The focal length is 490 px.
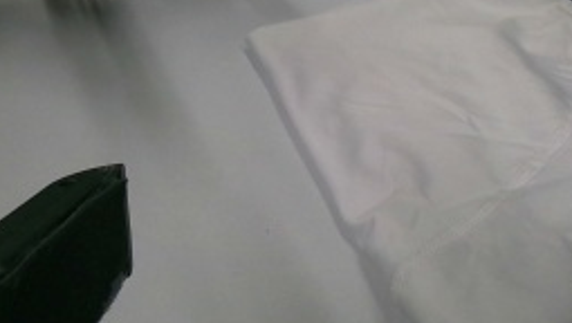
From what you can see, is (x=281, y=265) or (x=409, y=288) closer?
(x=409, y=288)

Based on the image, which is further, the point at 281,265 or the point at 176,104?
the point at 176,104

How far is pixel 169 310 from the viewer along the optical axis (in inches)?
6.90

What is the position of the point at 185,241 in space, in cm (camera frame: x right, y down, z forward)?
(-3.9, 3.1, 19.4)

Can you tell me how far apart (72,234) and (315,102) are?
16.8 centimetres

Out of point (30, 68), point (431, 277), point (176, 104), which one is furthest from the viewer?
point (30, 68)

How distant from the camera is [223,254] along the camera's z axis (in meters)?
0.188

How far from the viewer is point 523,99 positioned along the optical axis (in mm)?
208

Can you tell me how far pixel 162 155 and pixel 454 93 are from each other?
0.137 metres

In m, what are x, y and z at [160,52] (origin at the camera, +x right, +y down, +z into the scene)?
(-0.072, -0.063, 0.283)

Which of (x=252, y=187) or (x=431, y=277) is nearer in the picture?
(x=431, y=277)

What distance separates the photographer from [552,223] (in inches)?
6.36

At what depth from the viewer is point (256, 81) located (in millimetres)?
254

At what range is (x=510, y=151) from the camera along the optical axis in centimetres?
19.0

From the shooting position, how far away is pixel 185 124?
23.9 centimetres

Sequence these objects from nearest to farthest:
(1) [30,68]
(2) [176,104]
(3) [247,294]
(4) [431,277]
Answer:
(4) [431,277]
(3) [247,294]
(2) [176,104]
(1) [30,68]

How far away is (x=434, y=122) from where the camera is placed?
0.209 meters

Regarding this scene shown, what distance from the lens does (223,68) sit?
0.870ft

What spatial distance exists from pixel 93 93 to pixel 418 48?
174 millimetres

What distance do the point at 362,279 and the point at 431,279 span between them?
30 mm

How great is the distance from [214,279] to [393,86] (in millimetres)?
121

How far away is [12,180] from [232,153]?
0.103m

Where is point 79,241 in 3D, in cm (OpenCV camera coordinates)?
(-3.0, 1.2, 7.4)
